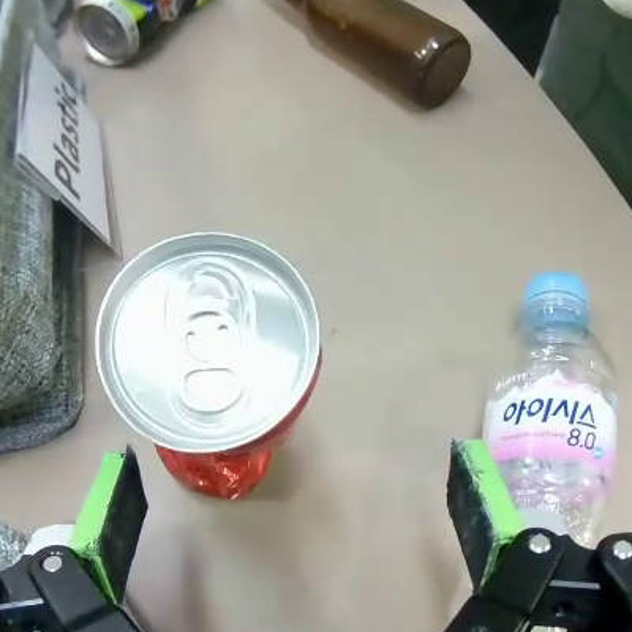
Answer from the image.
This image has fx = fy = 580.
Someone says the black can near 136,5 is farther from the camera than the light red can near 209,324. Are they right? yes
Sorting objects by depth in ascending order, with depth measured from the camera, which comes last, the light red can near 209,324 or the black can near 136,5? the black can
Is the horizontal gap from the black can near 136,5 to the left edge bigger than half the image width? no
